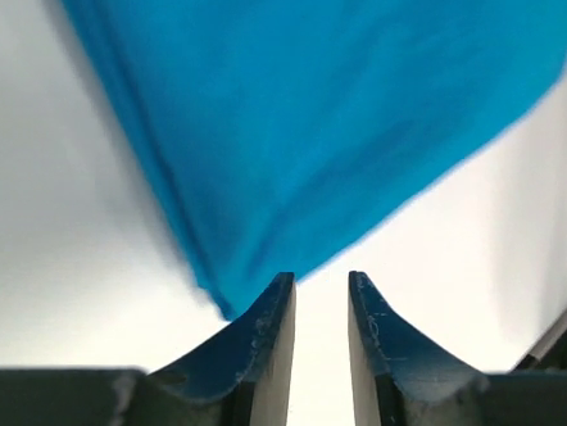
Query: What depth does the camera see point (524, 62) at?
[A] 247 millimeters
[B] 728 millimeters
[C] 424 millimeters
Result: [A]
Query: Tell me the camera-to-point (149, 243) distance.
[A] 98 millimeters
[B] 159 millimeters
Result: [B]
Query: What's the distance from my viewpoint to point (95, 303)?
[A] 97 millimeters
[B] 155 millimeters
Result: [B]
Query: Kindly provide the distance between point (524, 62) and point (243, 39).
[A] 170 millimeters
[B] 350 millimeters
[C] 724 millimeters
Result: [A]
